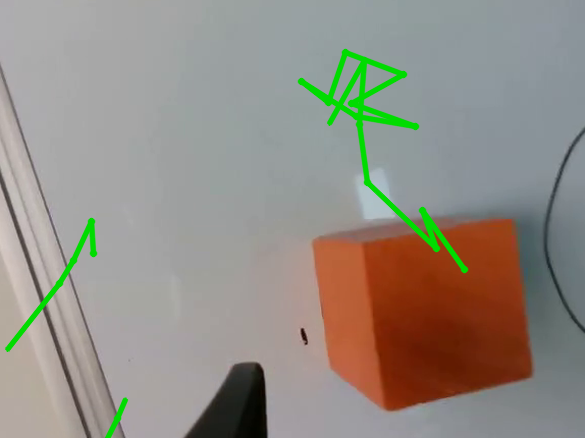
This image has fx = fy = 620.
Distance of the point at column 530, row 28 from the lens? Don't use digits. Twenty-six centimetres.
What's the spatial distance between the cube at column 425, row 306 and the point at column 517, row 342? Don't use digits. Three centimetres.
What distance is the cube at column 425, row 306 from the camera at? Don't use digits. Eighteen centimetres.
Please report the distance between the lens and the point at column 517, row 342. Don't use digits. Nineteen centimetres.
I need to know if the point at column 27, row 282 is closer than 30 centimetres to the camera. Yes.
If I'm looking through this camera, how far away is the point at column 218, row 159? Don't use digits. Twenty-two centimetres.
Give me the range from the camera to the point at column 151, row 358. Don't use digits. Twenty-one centimetres.
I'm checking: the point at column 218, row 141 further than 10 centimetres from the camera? Yes.
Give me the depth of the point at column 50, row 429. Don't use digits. Twenty-one centimetres.
